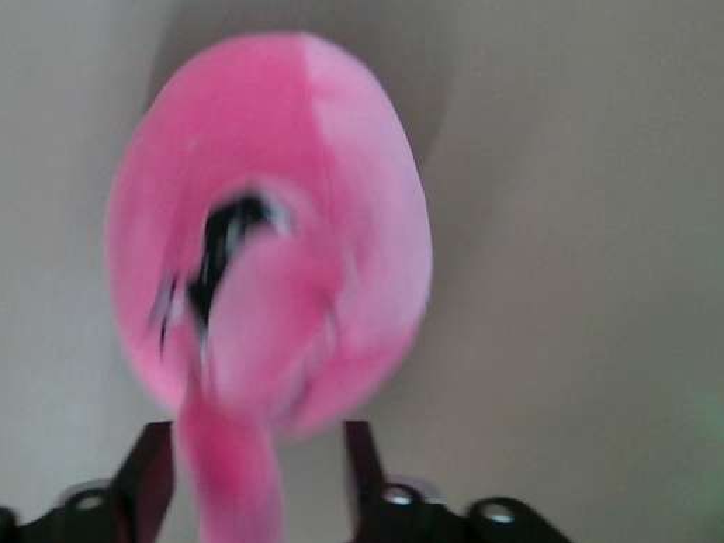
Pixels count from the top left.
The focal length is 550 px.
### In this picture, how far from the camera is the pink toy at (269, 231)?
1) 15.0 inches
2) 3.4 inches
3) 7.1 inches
3

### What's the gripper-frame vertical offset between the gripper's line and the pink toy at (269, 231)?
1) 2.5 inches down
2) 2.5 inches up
2

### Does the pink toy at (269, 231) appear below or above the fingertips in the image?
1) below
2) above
2

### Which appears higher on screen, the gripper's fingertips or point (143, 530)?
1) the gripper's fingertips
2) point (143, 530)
1

